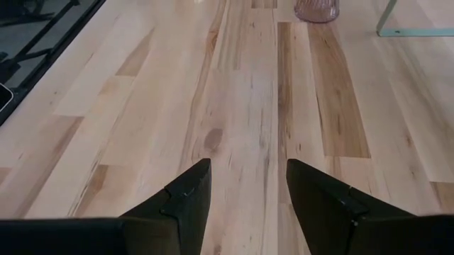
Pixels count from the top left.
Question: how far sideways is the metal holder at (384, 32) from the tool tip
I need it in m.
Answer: 0.210 m right.

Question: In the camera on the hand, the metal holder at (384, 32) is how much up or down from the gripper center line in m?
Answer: 0.070 m up.

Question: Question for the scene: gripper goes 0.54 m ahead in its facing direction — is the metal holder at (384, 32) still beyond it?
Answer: No.

